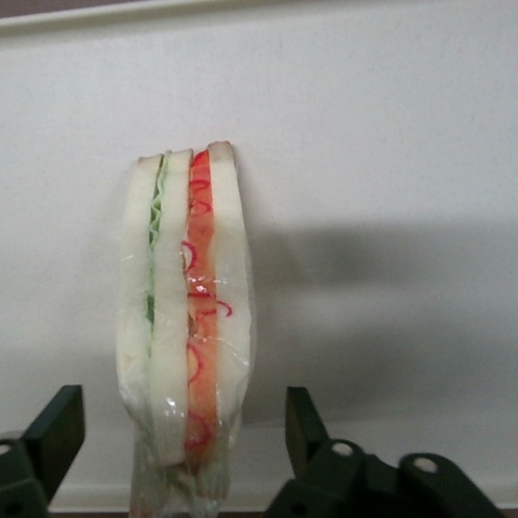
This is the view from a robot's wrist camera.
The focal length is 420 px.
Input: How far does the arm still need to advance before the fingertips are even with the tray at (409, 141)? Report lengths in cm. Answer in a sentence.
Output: In the gripper's forward direction, the gap from the tips to the tray at (409, 141) measures 4.8 centimetres.
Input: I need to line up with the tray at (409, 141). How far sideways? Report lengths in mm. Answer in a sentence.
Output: Compared with the fingertips, the tray at (409, 141) sits off to the side by 101 millimetres right.
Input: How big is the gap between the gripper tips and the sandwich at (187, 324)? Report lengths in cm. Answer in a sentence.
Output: The straight-line distance between the gripper tips and the sandwich at (187, 324) is 3.6 centimetres.
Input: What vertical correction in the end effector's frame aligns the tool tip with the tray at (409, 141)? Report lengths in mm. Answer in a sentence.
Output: For the arm to point straight at the tray at (409, 141), its up/down shift in the gripper frame is 103 millimetres up.
